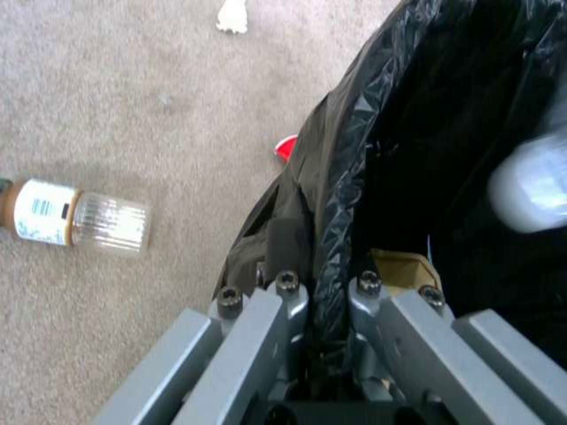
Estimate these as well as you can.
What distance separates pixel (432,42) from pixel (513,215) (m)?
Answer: around 0.121 m
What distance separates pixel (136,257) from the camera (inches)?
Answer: around 14.4 in
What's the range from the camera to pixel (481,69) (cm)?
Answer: around 15.2 cm
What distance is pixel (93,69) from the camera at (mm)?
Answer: around 421 mm
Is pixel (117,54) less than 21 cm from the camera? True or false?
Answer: false
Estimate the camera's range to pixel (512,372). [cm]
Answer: around 6.5 cm
